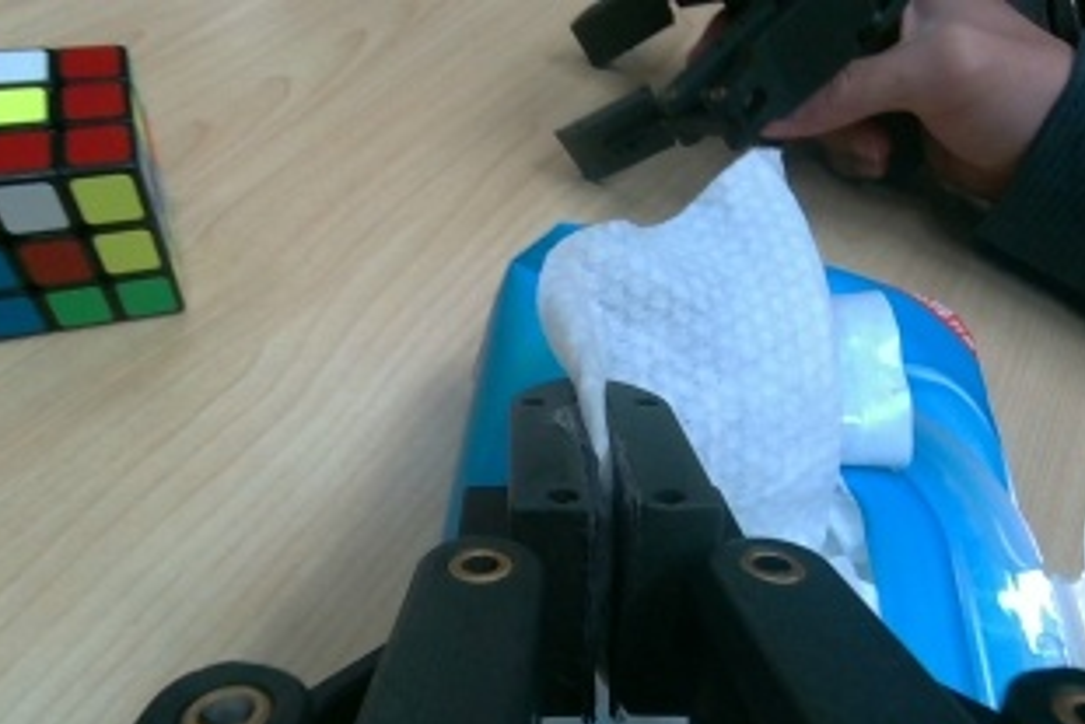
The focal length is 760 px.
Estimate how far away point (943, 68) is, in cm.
24.9
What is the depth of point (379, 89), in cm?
31.5
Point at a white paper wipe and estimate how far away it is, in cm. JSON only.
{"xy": [684, 306], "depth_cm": 11.9}
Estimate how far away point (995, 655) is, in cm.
13.1
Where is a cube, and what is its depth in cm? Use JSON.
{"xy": [22, 187], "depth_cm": 18.6}
